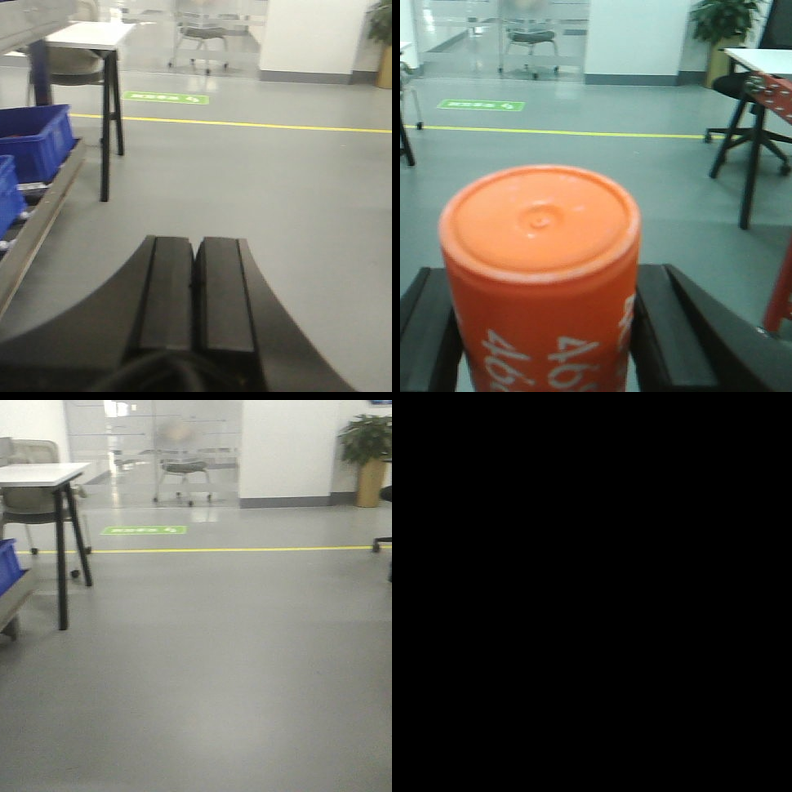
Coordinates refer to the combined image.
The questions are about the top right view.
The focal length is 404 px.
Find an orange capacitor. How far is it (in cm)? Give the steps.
Position in the image: (539, 237)
Opposite edges: (448, 278), (636, 278)
Size in pixels = 636 - 448 = 188 px
Actual size: about 3.7 cm
Distance from the camera = focal length * actual size / size in pixels = 404 * 3.7 / 188 = 8.0 cm
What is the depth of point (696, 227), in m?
2.012
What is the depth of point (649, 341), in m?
0.081
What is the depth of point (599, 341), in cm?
7.9
